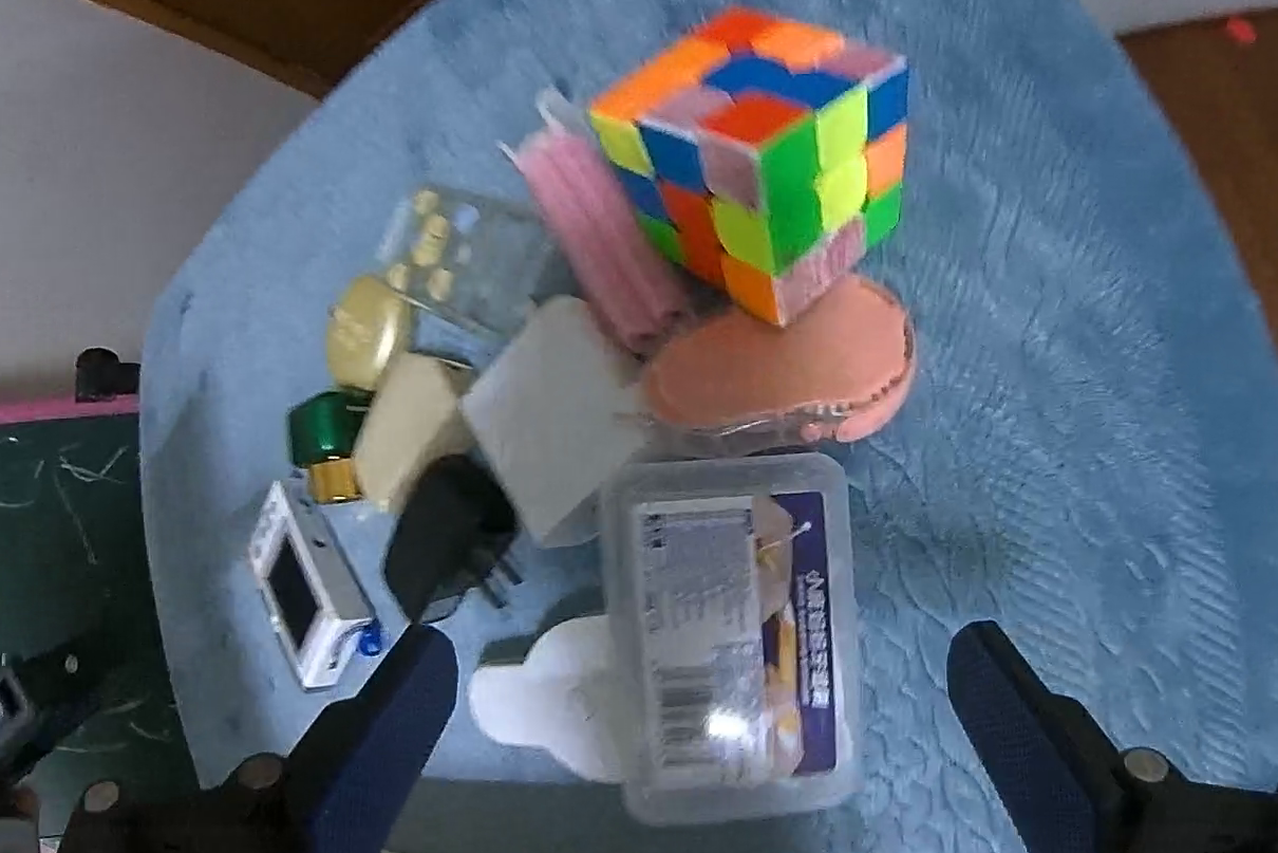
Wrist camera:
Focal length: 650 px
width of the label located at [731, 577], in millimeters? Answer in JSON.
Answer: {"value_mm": 44}
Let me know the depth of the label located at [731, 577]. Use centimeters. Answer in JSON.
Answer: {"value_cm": 14.7}
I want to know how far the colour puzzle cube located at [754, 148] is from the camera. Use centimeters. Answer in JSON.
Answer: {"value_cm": 11.9}
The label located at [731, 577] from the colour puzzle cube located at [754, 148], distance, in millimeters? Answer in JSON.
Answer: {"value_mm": 93}
